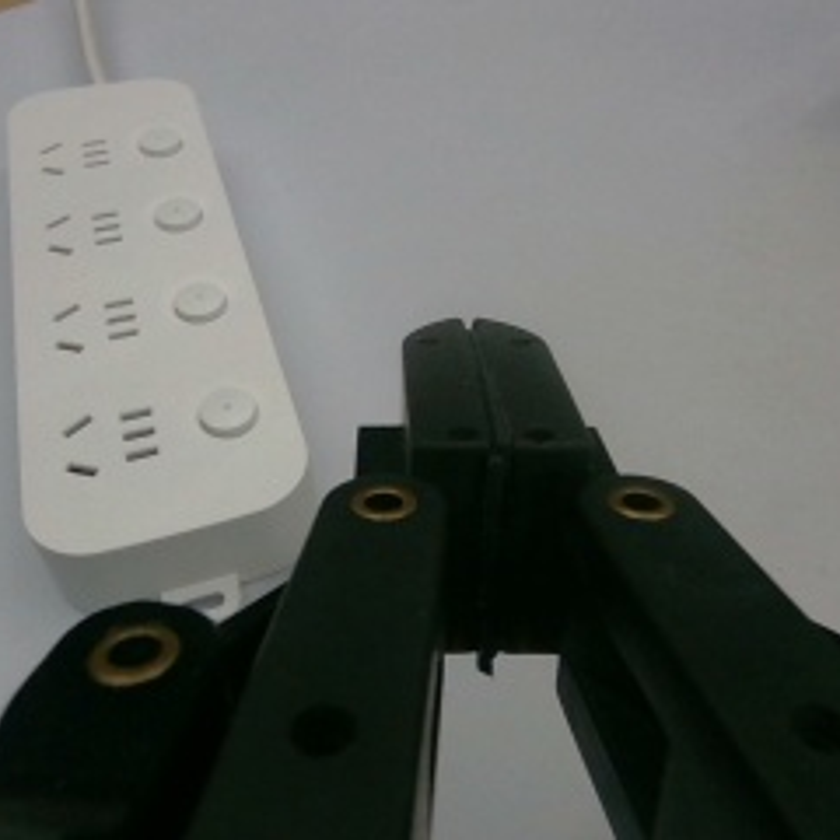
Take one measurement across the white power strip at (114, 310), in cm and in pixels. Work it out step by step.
Physical size ≈ 6.8 cm
Endpoints: (16, 315), (261, 305)
Size in pixels = √((261 - 16)² + (315 - 305)²) = 245 px
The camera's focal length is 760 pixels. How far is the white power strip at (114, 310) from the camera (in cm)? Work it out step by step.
Distance from the camera = focal length × physical size / size in pixels = 760 × 6.8 / 245 = 21.1 cm
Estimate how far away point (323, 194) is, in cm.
30.7
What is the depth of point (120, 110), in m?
0.277
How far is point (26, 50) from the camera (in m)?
0.361
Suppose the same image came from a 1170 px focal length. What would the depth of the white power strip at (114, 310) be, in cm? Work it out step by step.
Distance from the camera = focal length × physical size / size in pixels = 1170 × 6.8 / 245 = 32.5 cm
